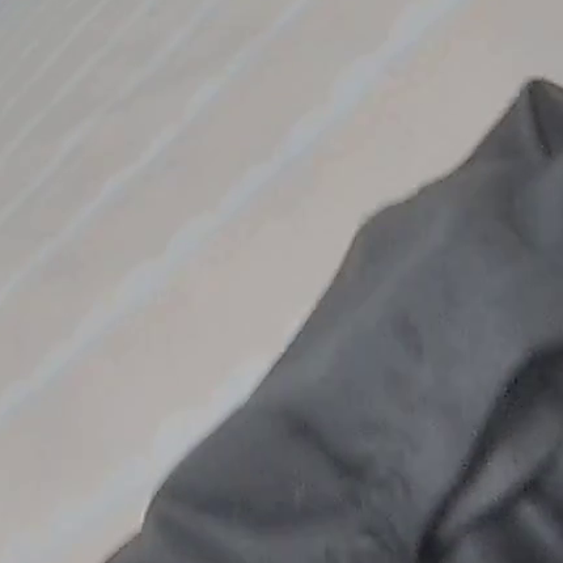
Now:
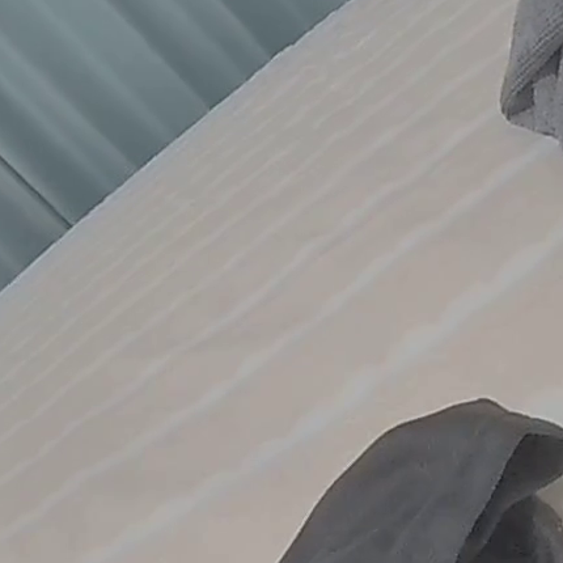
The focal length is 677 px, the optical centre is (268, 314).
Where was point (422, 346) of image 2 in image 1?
[430, 16]
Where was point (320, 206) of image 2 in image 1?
out of view
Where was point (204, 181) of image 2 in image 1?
out of view
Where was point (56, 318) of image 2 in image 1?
out of view
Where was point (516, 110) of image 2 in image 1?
out of view
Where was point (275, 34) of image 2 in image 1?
out of view
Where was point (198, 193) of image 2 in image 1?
out of view
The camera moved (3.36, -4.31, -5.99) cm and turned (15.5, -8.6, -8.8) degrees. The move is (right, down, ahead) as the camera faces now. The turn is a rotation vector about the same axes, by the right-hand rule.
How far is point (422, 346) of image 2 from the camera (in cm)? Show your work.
Match in image 1: (430, 16)
Lens distortion: too large to triangulate
Depth ≈ 28.4 cm
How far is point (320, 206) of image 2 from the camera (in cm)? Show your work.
Match in image 1: out of view, so can't triangulate
Depth ≈ 46.9 cm
